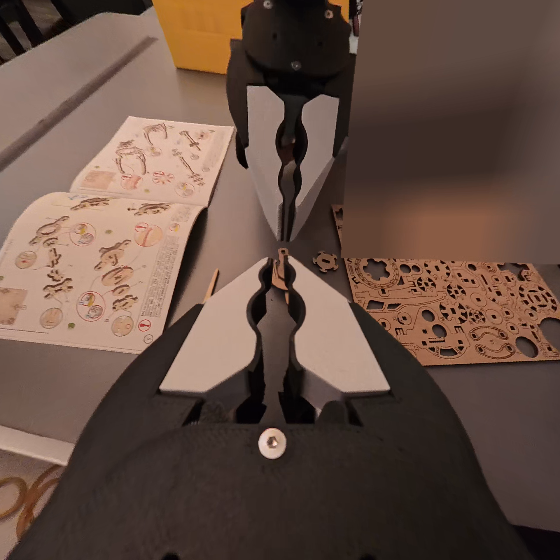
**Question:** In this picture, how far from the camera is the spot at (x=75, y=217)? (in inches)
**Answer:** About 7.9 in.

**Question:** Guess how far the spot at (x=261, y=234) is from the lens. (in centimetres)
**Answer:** About 22.8 cm.

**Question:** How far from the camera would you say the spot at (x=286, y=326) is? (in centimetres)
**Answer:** About 18.2 cm.

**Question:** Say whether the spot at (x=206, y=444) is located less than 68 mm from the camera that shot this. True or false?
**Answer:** True.

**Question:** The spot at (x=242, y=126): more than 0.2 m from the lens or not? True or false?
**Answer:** False.

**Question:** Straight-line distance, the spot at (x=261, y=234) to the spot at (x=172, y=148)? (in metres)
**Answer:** About 0.172 m.

